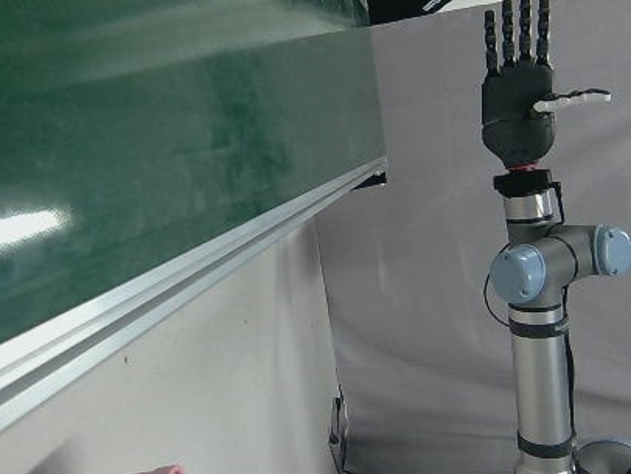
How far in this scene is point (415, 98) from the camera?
1482 mm

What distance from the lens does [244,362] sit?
0.985 meters

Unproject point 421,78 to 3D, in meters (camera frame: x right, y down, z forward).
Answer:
(0.219, -0.327, 1.475)

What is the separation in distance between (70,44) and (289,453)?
1.037 metres

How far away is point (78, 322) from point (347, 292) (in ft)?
4.601

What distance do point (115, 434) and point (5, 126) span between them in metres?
0.510

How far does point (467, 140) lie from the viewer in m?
1.481

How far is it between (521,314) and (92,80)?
3.049 feet

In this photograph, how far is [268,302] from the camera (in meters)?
1.131

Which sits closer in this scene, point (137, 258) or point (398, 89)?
point (137, 258)

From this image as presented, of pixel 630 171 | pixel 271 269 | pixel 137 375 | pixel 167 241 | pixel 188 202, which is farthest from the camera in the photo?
pixel 630 171

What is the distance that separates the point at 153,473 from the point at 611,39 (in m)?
1.257

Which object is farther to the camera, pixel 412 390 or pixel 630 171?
pixel 412 390

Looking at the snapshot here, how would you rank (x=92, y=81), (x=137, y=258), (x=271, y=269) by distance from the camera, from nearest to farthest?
(x=92, y=81), (x=137, y=258), (x=271, y=269)

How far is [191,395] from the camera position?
79.2 centimetres

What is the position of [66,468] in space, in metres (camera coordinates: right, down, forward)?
(-0.188, 0.174, 0.540)

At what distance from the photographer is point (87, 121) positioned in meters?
0.200

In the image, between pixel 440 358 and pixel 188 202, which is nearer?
pixel 188 202

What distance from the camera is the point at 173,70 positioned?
0.897 feet

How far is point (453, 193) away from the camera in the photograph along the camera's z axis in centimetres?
150.2

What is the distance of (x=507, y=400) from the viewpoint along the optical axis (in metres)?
1.552

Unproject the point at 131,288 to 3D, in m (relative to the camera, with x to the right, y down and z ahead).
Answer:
(-0.057, 0.016, 0.221)

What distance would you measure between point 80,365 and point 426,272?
1385mm
